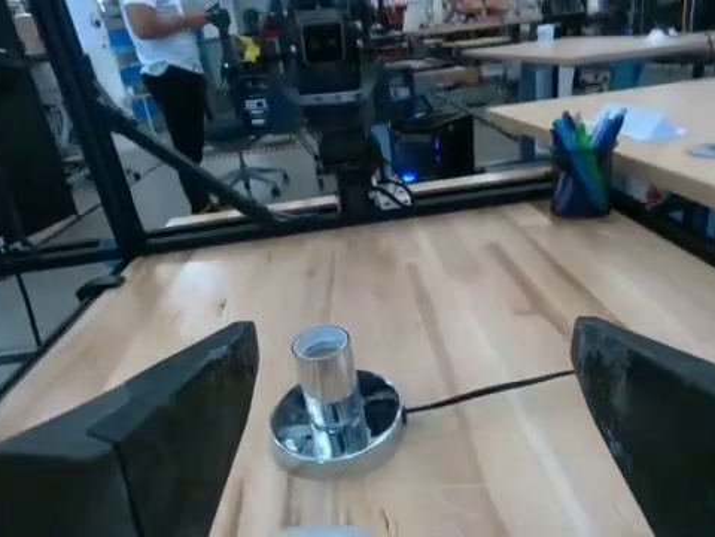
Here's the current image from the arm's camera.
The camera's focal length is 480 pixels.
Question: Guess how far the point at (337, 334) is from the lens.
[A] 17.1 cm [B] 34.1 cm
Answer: [B]

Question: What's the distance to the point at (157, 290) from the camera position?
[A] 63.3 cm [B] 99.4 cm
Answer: [A]

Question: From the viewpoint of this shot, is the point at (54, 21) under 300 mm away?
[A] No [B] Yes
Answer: [A]

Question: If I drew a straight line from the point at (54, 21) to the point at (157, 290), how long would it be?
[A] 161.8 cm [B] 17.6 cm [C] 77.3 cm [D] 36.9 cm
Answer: [D]

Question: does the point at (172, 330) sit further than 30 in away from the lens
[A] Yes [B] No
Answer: [B]

